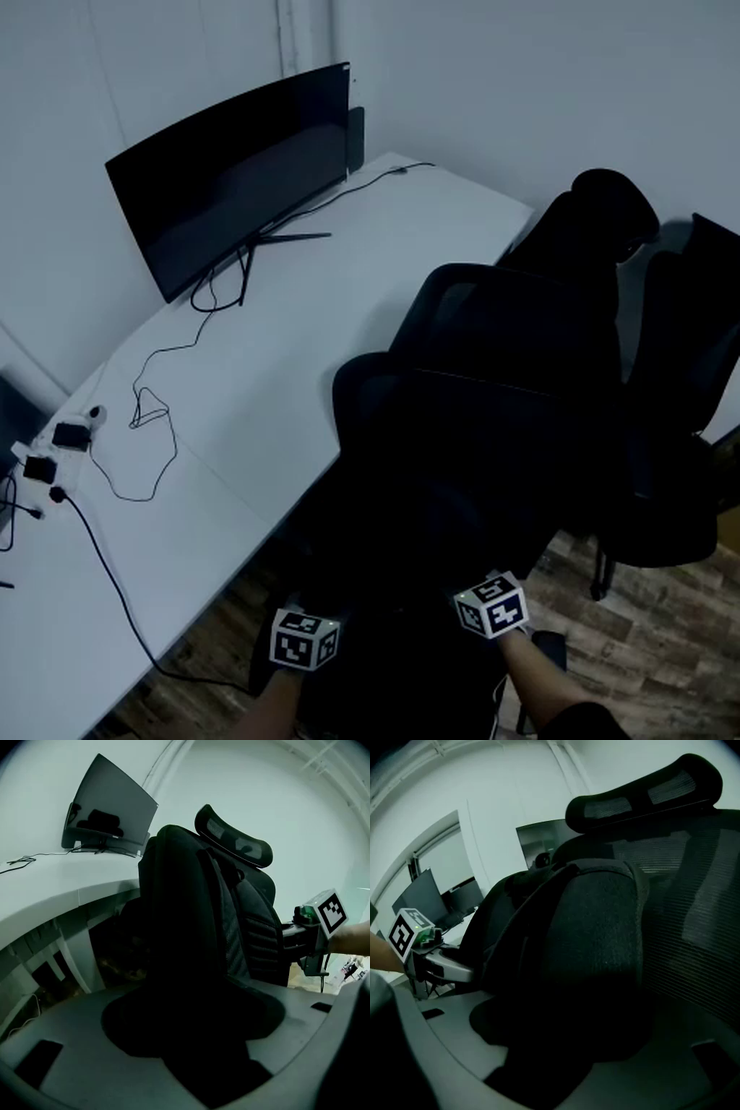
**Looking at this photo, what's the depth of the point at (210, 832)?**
31.3 cm.

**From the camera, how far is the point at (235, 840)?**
35.8 cm.

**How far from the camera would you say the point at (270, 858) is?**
35.8 cm.

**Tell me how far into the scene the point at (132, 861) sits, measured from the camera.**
48.7 cm.

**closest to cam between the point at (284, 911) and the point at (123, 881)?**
The point at (123, 881).

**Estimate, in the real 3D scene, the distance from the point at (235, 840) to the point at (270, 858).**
18.0 cm.

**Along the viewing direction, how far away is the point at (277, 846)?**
93.1 cm.

